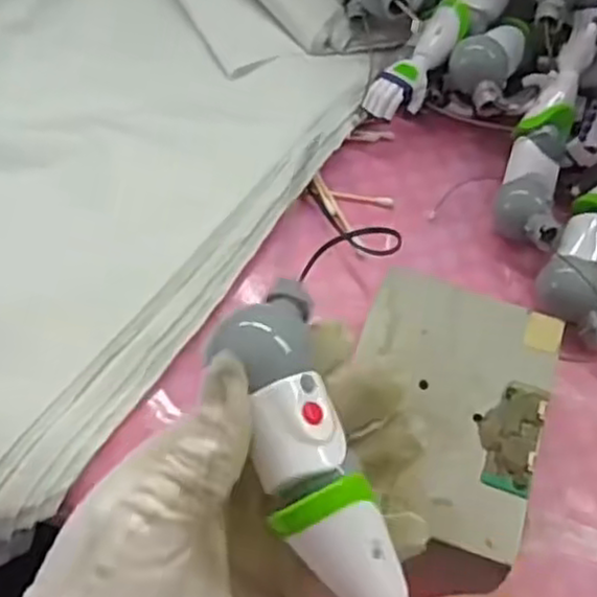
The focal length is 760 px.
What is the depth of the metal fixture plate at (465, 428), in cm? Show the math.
Edge pixels: (486, 295), (434, 539)
True size ≈ 11.2 cm
Size in the image = √((486 − 434)² + (539 − 295)²) = 249 px
Distance = focal length × true size ÷ size in the image = 760 × 11.2 ÷ 249 = 34.2 cm
